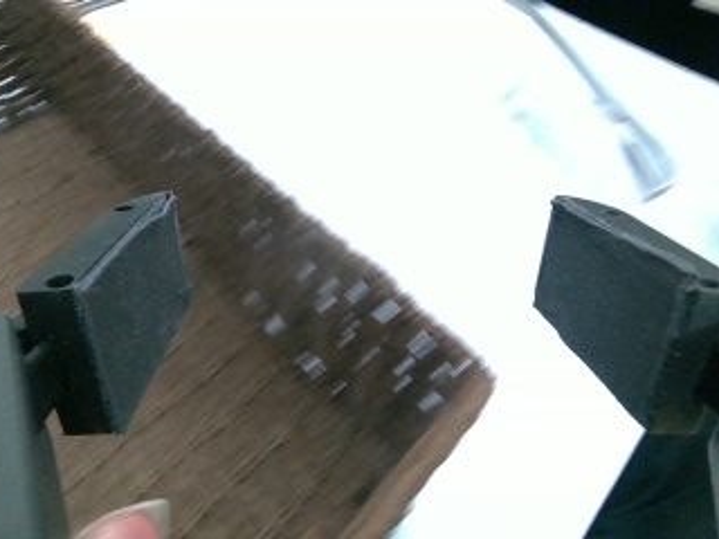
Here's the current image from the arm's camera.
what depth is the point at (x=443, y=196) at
37.7 centimeters
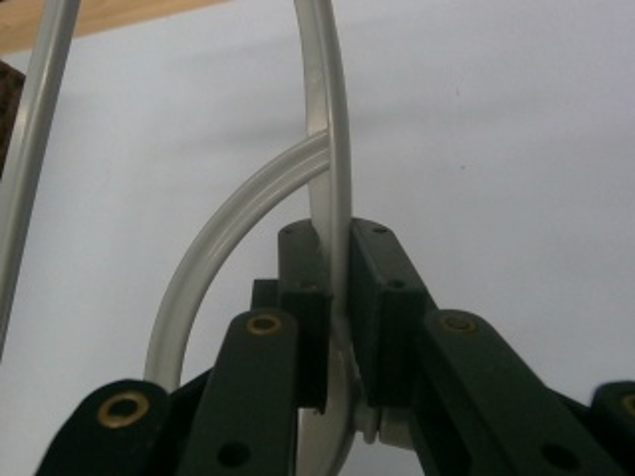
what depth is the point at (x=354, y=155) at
21.9 centimeters
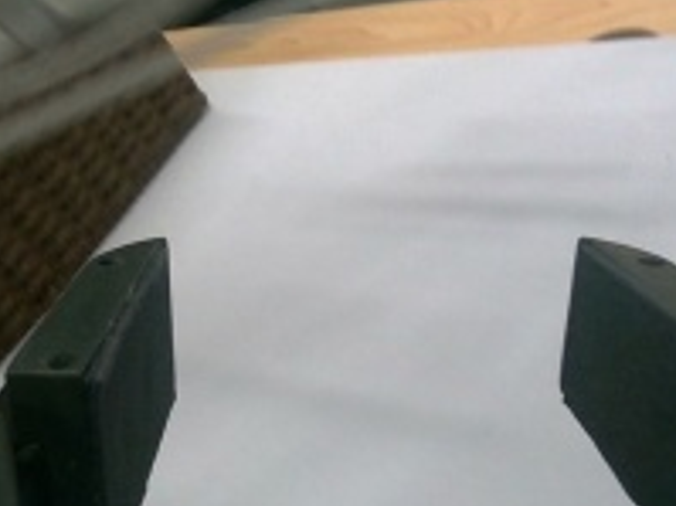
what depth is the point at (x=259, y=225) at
40.6 centimeters
